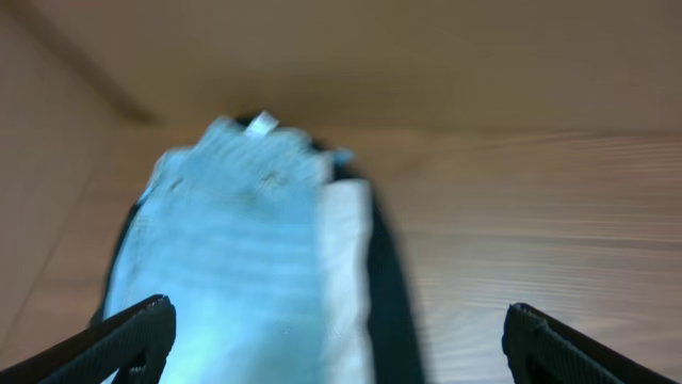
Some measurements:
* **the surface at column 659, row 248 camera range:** 15.9 in
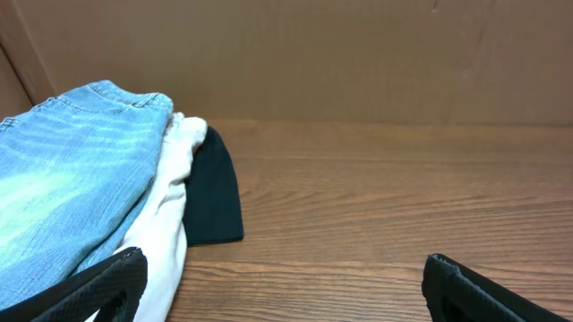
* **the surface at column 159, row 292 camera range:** 9.2 in
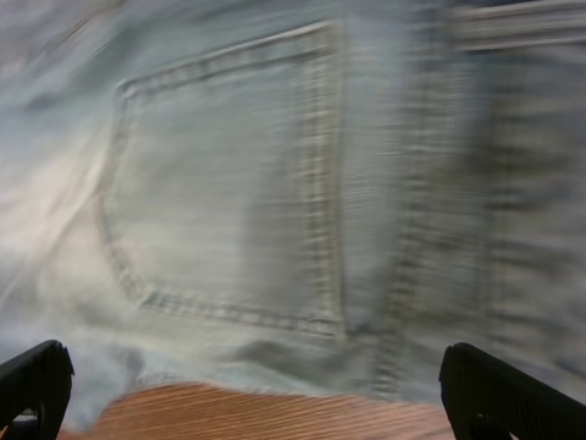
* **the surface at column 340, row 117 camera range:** 7.3 in
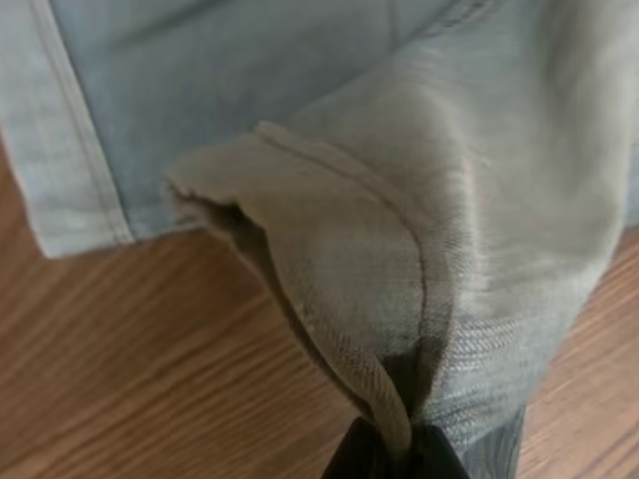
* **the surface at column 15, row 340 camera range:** 11.3 in
